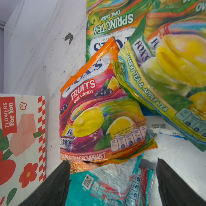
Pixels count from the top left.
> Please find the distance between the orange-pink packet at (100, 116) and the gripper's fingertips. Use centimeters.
5.3 centimeters
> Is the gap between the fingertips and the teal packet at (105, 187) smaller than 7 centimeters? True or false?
True
